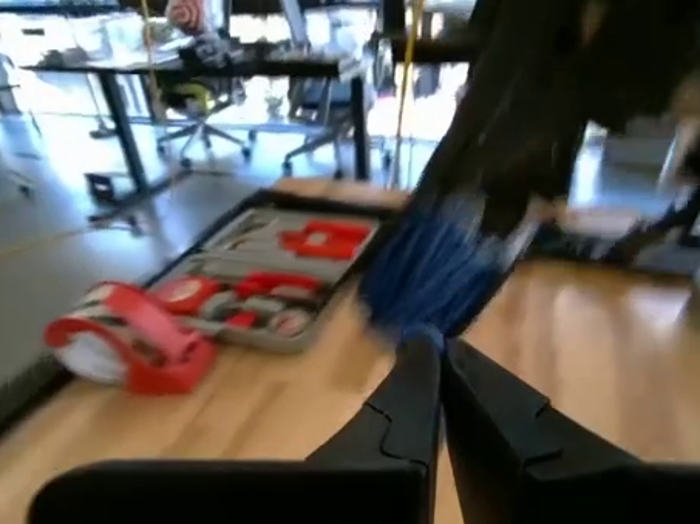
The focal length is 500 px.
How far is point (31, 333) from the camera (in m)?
1.916
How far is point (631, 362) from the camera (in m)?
0.472
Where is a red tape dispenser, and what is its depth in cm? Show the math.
Position in the image: (119, 340)
Edge pixels: (78, 308), (187, 392)
Size in pixels = √((187 - 78)² + (392 - 308)²) = 138 px
Actual size ≈ 11.8 cm
Distance = focal length × actual size / size in pixels = 500 × 11.8 / 138 = 42.8 cm
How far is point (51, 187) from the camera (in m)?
3.211
